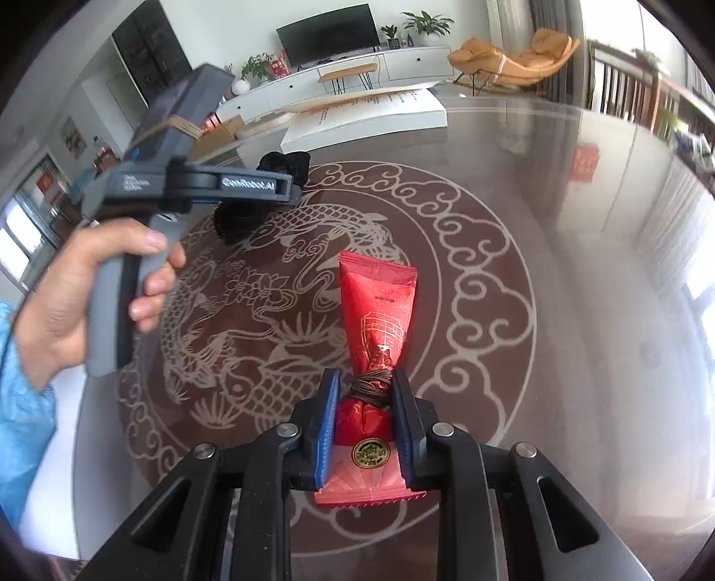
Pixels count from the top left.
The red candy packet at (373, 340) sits 121 millimeters from the camera.
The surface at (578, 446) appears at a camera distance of 92 millimeters.
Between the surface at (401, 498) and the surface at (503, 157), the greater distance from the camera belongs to the surface at (503, 157).
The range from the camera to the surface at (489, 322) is 141 millimeters.
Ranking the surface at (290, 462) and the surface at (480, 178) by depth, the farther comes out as the surface at (480, 178).
